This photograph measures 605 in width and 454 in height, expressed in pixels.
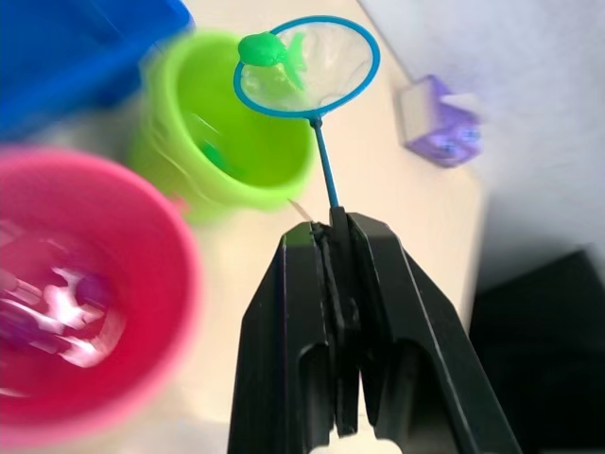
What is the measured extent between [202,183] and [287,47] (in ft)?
0.27

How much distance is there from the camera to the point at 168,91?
185mm

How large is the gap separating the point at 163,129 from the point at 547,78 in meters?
0.61

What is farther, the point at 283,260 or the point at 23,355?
the point at 23,355

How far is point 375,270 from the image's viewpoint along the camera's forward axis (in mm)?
66

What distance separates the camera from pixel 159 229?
7.19 inches

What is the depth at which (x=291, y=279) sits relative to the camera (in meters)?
0.07

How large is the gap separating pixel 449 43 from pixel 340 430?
0.65 meters

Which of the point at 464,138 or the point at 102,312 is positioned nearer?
the point at 102,312

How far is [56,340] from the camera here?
18.7 centimetres

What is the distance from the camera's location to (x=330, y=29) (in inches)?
7.57

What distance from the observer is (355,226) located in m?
0.08

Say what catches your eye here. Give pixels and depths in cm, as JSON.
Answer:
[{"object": "green toy fish", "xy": [257, 49], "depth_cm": 18.6}]

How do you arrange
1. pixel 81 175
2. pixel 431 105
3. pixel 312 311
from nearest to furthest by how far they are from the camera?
pixel 312 311 → pixel 81 175 → pixel 431 105

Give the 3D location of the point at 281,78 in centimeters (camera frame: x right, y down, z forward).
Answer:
(-1.1, -7.2, 18.2)

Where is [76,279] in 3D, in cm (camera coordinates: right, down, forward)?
(-12.3, 3.0, 20.0)

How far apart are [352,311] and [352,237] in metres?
0.02

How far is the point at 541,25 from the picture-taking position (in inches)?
20.56
